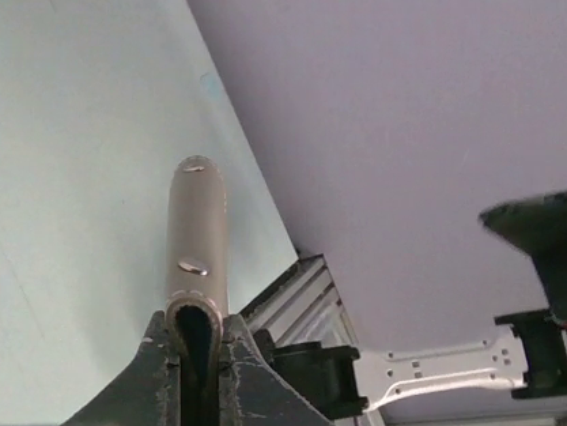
Q1. Using depth, how far is pixel (333,357) from pixel (238,362) (m)?
A1. 0.458 m

Q2. Please give distance of pixel (40,208) from pixel (427,127). Answer in m.
A2. 0.488 m

Q3. As seen in the photo, which lies farther from the camera: pixel (259,419) or pixel (464,191)?
A3. pixel (464,191)

